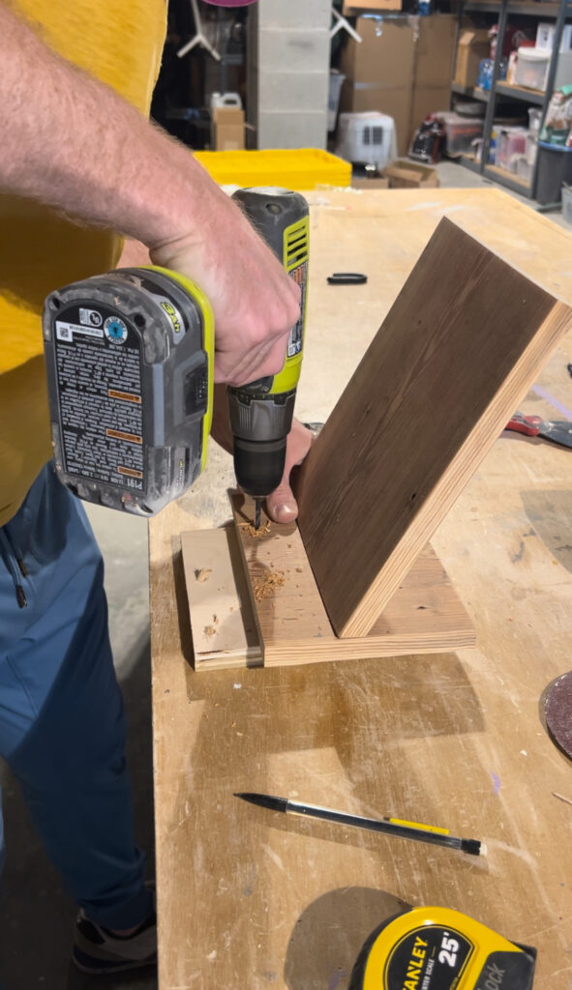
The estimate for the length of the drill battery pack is 5 in.
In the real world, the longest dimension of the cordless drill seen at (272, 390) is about 9 in.
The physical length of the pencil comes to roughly 5 in.
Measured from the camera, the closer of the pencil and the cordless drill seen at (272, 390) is the pencil.
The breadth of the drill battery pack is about 3 in.
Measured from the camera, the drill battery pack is 21 in away.
